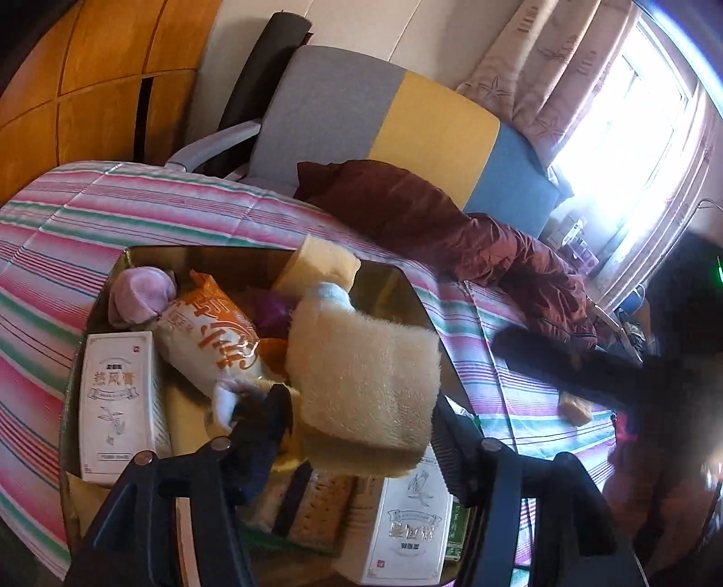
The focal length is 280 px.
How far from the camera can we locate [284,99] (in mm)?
687

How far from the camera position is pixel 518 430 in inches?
10.63

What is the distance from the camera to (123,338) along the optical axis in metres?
0.131

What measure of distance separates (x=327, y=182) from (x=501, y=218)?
71.4 cm

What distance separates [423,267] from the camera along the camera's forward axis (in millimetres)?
414

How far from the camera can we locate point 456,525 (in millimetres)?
144

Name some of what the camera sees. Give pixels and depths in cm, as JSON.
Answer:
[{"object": "orange-and-white bag", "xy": [212, 334], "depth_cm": 15.4}, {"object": "striped cloth", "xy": [148, 212], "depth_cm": 28.2}, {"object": "open gold box", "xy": [406, 288], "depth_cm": 27.6}, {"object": "maroon jacket", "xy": [451, 225], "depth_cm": 35.2}]

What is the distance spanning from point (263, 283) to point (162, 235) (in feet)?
0.531

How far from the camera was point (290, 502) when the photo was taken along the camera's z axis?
13.2 cm

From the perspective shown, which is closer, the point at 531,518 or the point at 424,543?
the point at 424,543

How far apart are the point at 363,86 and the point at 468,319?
0.812 metres

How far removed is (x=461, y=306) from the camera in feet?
1.264

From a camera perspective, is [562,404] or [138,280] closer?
[138,280]

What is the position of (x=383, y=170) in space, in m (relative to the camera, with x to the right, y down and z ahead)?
(0.050, -0.259, 0.444)

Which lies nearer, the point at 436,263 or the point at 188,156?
the point at 436,263

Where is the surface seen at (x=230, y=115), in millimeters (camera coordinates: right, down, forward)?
(-457, -734, 746)

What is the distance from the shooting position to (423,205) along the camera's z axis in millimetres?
367

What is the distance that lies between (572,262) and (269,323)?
1.481 meters
